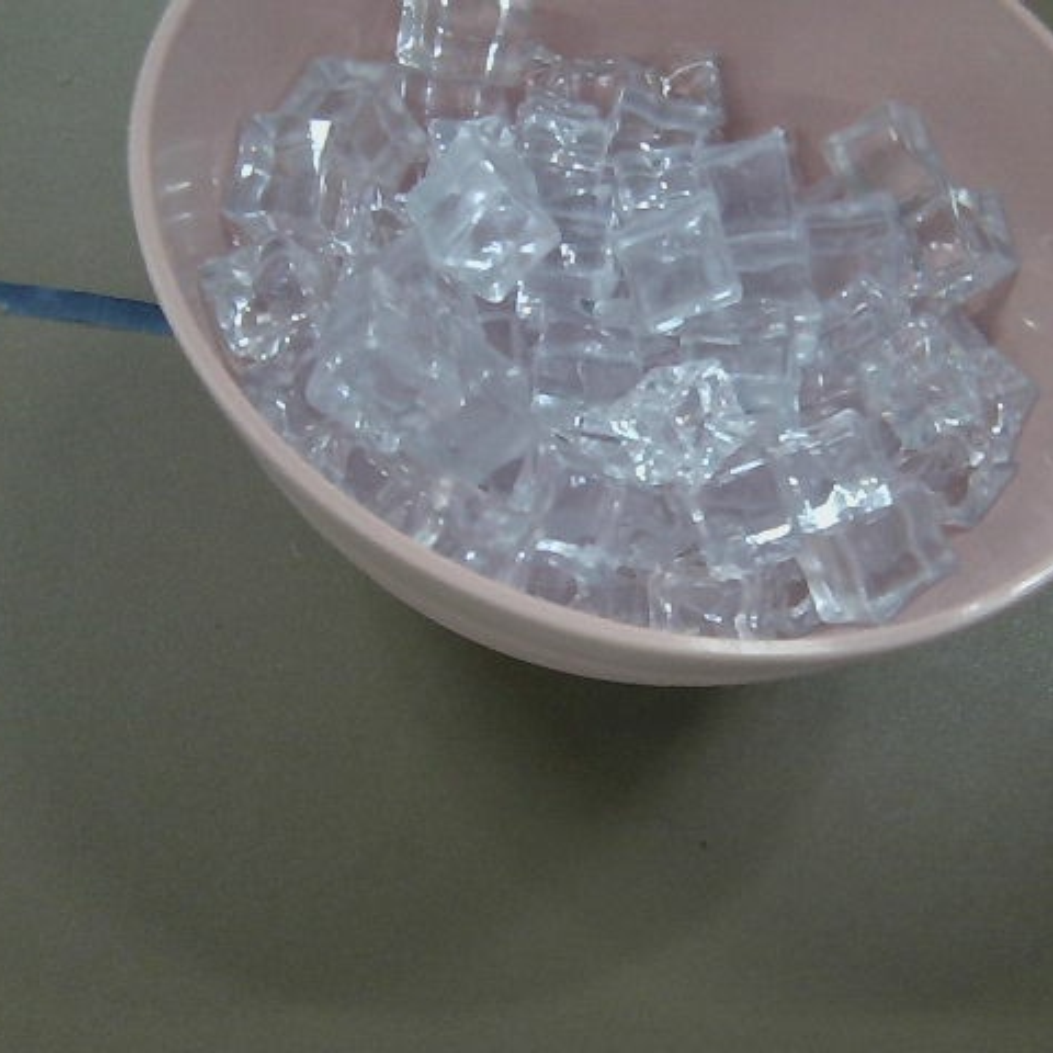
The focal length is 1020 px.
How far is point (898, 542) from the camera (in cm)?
20.9
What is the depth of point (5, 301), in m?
0.27
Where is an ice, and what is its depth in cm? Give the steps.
Pixel: (474, 209)
Opposite edges: (431, 165), (532, 262)
Size in the image = sqrt((532 - 431)^2 + (262 - 165)^2) = 140 px
True size: about 3.2 cm
Depth = focal length * true size / size in the image = 1020 * 3.2 / 140 = 23.3 cm
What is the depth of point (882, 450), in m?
0.22
